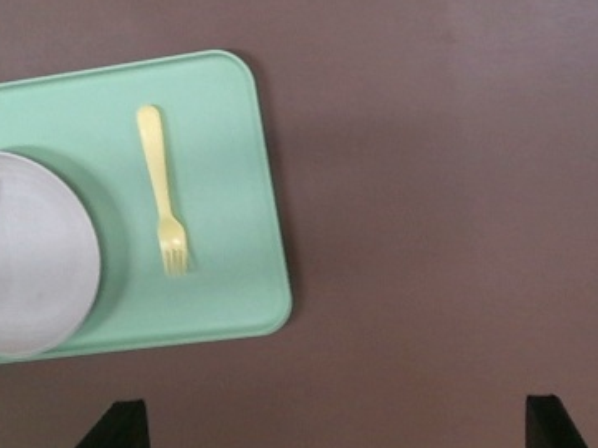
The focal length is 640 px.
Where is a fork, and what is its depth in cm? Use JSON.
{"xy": [149, 123], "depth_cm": 58.2}
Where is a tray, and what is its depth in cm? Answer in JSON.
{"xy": [72, 120], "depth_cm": 58.9}
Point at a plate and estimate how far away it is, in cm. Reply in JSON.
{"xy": [32, 256], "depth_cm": 60.9}
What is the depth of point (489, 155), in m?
0.566
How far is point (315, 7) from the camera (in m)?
0.557
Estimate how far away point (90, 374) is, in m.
0.629
